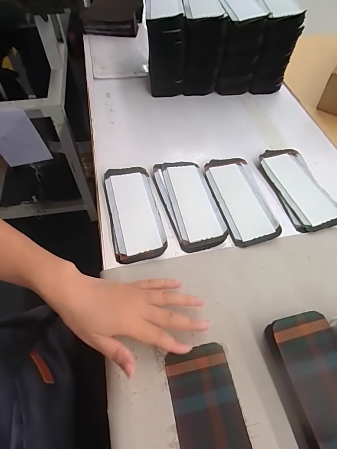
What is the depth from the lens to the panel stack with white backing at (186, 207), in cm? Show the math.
Edge pixels: (172, 162), (207, 249)
Real size across the line of sight ≈ 15.3 cm
Size in the image = √((207 - 172)² + (249 - 162)²) = 94 px
Focal length ≈ 290 px
Distance = focal length · real size / size in the image = 290 · 15.3 / 94 = 47.2 cm
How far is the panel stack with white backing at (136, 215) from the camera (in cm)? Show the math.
Edge pixels: (126, 168), (142, 260)
Real size across the line of sight ≈ 14.8 cm
Size in the image = √((142 - 126)² + (260 - 168)²) = 93 px
Distance = focal length · real size / size in the image = 290 · 14.8 / 93 = 46.2 cm
